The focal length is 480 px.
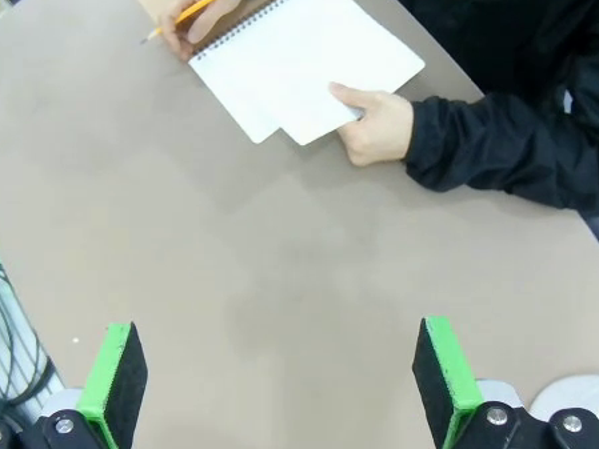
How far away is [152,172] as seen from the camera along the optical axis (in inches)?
21.25

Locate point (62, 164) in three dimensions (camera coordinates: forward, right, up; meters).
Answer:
(0.550, -0.295, 0.073)

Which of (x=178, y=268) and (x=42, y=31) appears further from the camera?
(x=42, y=31)

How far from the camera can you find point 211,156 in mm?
538

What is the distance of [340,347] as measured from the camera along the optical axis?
0.494 meters

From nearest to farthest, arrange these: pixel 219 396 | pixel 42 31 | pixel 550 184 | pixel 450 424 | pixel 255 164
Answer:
1. pixel 450 424
2. pixel 550 184
3. pixel 219 396
4. pixel 255 164
5. pixel 42 31

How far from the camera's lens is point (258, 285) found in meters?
0.510

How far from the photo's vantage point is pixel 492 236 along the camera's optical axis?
1.649ft

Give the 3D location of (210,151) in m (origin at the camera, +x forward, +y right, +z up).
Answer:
(0.539, -0.101, 0.083)

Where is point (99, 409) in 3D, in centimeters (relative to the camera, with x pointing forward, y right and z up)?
(9.9, -4.6, -4.2)

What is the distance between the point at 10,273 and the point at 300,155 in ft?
1.275

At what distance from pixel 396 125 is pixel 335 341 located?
0.231 m

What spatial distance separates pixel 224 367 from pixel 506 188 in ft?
1.175

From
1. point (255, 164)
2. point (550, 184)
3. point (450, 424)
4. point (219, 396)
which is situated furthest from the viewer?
point (255, 164)

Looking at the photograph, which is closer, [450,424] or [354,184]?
[450,424]

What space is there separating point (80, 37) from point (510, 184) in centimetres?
57.3

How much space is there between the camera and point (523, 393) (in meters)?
0.470

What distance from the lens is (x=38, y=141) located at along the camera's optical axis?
558 millimetres

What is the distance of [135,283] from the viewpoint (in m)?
0.519

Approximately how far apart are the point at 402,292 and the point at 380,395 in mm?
111

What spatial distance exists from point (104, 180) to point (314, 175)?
24.7 cm

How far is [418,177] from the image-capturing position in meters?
0.498
